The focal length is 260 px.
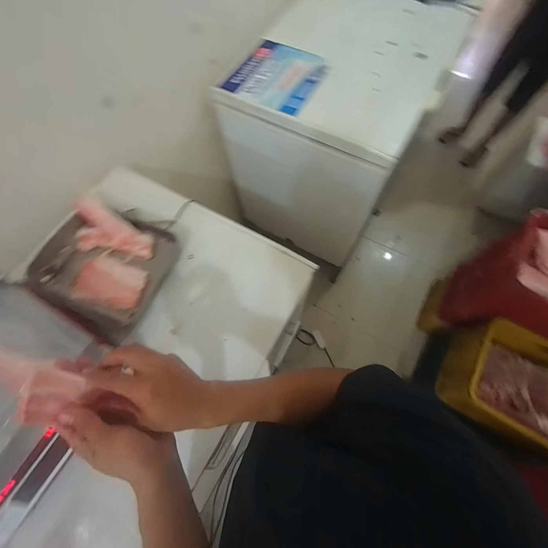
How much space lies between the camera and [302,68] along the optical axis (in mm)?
896

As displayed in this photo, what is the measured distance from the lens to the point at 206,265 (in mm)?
641

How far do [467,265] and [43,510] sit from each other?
169.1 centimetres

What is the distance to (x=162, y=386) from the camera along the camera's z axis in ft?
1.00

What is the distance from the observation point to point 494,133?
5.613ft

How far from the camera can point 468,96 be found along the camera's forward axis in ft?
6.02

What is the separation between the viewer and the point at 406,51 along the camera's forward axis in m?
0.88

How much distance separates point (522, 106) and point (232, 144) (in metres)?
1.75

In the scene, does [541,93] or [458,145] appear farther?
[458,145]

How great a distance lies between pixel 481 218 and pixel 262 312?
6.220 feet

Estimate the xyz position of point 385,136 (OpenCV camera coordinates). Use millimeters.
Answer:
(379, -467, 888)

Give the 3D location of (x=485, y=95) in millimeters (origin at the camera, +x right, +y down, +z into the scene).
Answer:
(1406, -1188, 1734)

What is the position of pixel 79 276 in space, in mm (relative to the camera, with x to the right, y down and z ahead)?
(-468, 5, 628)

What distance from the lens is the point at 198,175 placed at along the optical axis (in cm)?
119.9

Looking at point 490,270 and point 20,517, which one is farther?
point 490,270

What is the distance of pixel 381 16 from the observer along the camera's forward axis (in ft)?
3.20

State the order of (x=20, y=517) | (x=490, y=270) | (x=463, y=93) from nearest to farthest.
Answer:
(x=20, y=517)
(x=490, y=270)
(x=463, y=93)

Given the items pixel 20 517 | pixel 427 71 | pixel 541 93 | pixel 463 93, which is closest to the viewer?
pixel 20 517

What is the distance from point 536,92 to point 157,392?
2343mm

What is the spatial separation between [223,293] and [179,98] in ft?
2.59

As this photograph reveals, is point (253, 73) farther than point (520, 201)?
No

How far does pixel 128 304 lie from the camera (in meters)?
0.60

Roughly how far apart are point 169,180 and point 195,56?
452mm
